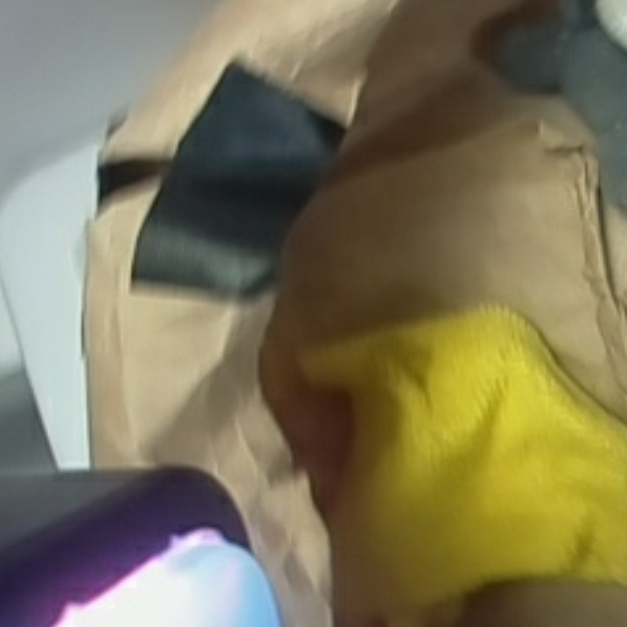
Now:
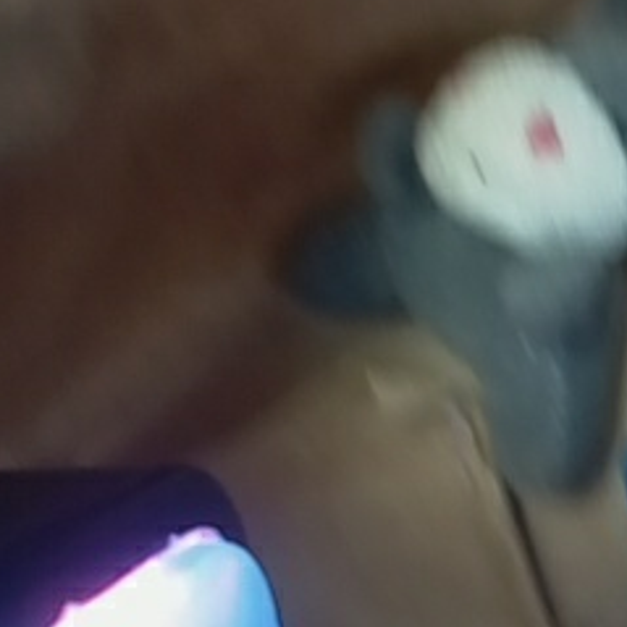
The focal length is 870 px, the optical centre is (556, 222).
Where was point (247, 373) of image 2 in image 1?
[446, 107]
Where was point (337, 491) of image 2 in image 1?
[493, 188]
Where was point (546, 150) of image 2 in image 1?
out of view
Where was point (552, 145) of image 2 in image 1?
out of view
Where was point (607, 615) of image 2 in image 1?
out of view
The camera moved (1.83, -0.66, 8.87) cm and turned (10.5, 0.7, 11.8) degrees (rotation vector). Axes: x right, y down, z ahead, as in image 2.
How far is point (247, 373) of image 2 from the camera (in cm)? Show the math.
Same point in image 1: (446, 107)
Lens distortion: small
With the camera's turn undone = (446, 107) rotated by (-10.5, -0.7, -11.8) degrees = (431, 292)
Disparity in x = 431 - 247 = 184 px
Pixels from centre = 431 - 556 = -125 px
Depth = (focal length * move right - pixels from centre * move ahead) / disparity = (870 * 1.83 - (-125) * 8.87) / 184 = (1592.1 - (-1108.75)) / 184 = 2700.85 / 184 = 14.7 cm
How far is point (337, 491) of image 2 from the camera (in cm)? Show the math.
Same point in image 1: (493, 188)
Lens distortion: small
With the camera's turn undone = (493, 188) rotated by (-10.5, -0.7, -11.8) degrees = (492, 362)
Disparity in x = 492 - 337 = 155 px
Pixels from centre = 492 - 556 = -64 px
Depth = (focal length * move right - pixels from centre * move ahead) / disparity = (870 * 1.83 - (-64) * 8.87) / 155 = (1592.1 - (-567.68)) / 155 = 2159.78 / 155 = 13.9 cm
